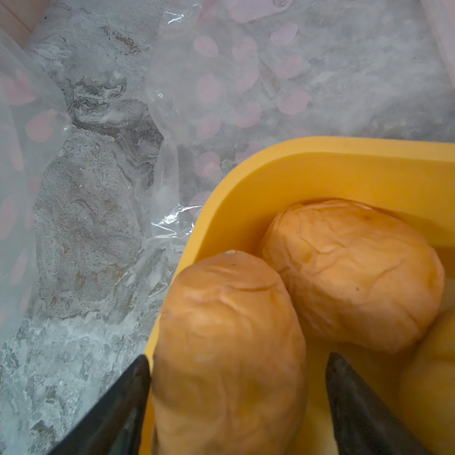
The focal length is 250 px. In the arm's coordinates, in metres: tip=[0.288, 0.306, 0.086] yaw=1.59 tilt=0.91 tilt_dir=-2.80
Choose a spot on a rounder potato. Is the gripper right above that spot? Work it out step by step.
Rounder potato: at (355, 271)
Going straight down, the gripper lands at: (241, 369)
Gap right in the picture ≈ 0.045 m
Gap up in the picture ≈ 0.035 m
Picture right, in the arm's axes = (cos(yaw), sin(yaw)) = (cos(1.59), sin(1.59)) = (-0.019, 1.000)
Picture up, in the arm's axes = (-sin(yaw), cos(yaw)) = (-1.000, -0.019)
Move = gap right * picture right + gap up * picture up = 0.045 * (-0.019, 1.000) + 0.035 * (-1.000, -0.019) = (-0.036, 0.044) m
Goal = tip + move = (0.288, 0.306) + (-0.036, 0.044) = (0.252, 0.350) m
Length of the move = sqrt((-0.036)^2 + 0.044^2) = 0.057 m
Lined up (within 0.02 m)? 0.057 >= 0.02, so no
